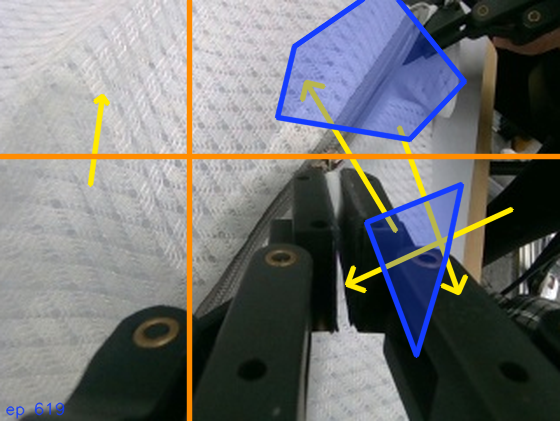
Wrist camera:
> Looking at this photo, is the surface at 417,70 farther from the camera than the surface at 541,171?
no
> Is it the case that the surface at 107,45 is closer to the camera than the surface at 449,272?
no
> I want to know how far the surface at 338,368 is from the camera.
13.7 cm
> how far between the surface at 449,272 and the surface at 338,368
8.3 cm
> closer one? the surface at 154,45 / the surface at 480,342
the surface at 480,342
